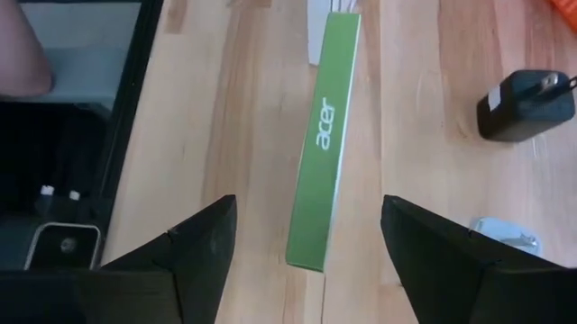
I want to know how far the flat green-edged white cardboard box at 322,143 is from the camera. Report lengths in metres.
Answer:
0.12m
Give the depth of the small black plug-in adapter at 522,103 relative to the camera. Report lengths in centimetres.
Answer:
17cm
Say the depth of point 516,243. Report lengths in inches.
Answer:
6in
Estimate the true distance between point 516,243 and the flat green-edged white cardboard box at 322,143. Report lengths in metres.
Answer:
0.11m
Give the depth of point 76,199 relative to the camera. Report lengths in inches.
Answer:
8in
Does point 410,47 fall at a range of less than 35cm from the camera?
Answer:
yes
